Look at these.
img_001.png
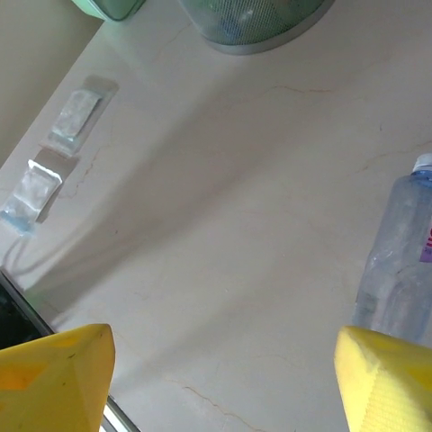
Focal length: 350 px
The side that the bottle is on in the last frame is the right.
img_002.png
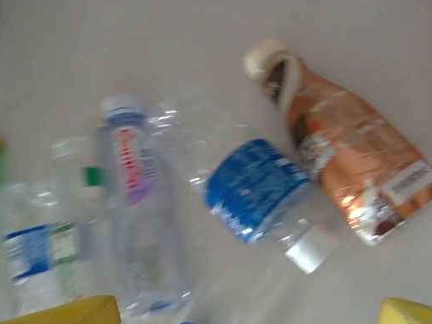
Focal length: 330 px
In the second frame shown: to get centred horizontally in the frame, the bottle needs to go right.
